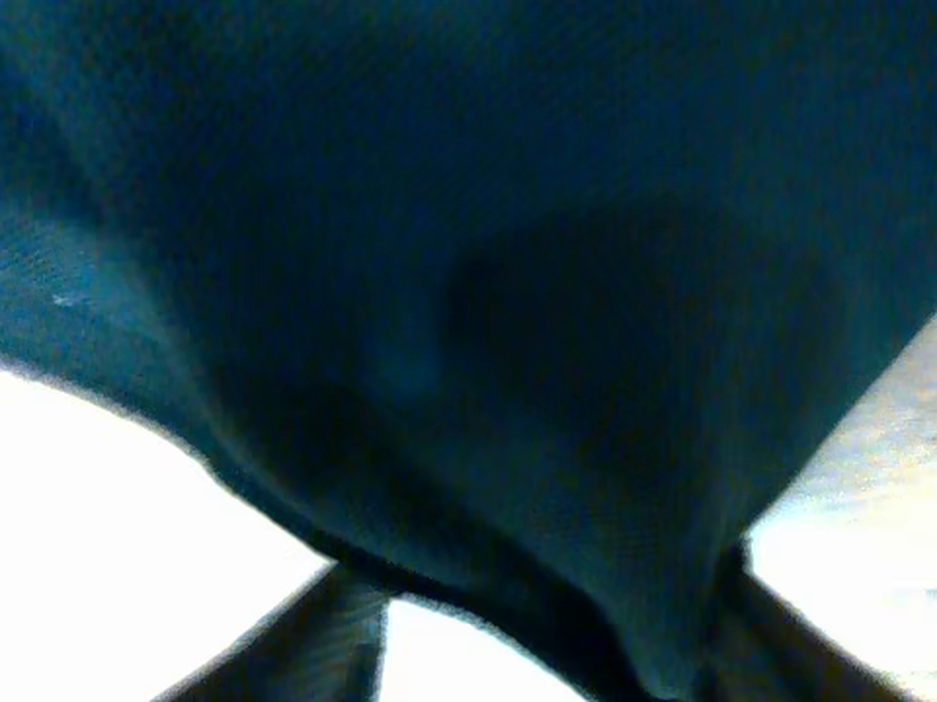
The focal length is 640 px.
The straight-line distance between the gripper tips and the black fabric at (x=508, y=250) is 5.0 centimeters.
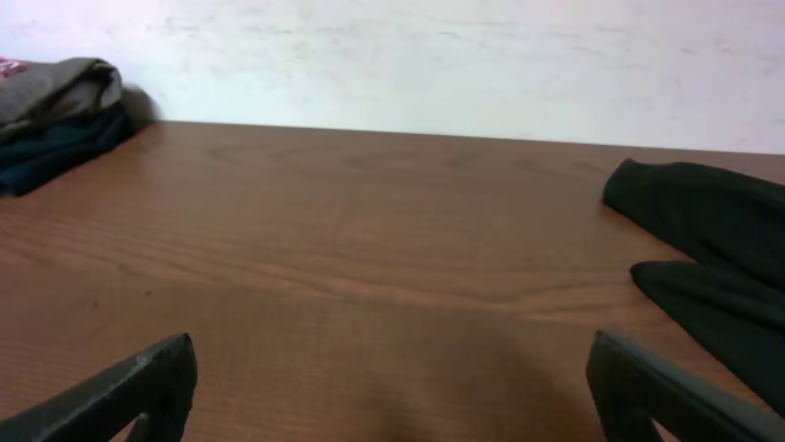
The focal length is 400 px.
The straight-line distance between the gripper tips and the black fabric at (x=707, y=208) is 44.0 centimeters.
